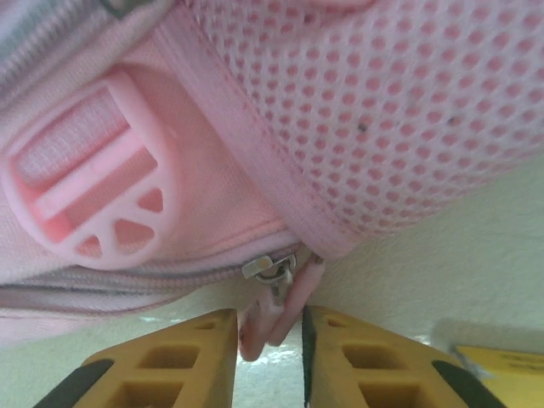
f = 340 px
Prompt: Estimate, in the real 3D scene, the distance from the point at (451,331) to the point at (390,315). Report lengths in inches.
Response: 0.7 inches

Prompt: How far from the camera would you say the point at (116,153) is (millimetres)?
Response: 65 millimetres

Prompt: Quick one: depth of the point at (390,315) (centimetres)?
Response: 9.6 centimetres

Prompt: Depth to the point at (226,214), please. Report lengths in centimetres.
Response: 7.5 centimetres

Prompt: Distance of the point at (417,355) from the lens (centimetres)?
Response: 6.5 centimetres

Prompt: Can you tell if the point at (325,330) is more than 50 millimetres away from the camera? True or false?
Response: true

